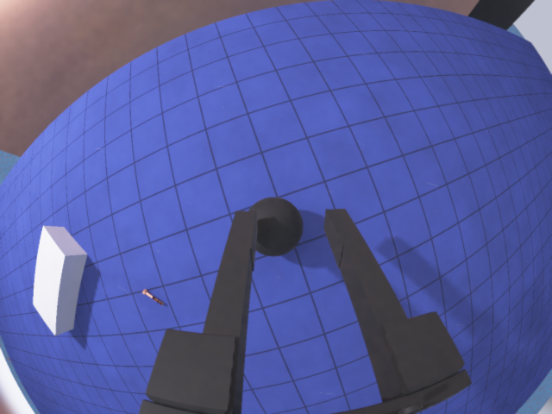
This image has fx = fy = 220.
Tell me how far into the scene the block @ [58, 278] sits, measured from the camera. About 5.4 in.
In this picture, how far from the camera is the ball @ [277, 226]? About 5.0 in.
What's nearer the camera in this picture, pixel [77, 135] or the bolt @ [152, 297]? The bolt @ [152, 297].
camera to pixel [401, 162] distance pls About 6.7 in.
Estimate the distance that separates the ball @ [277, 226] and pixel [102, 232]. About 7.1 in.
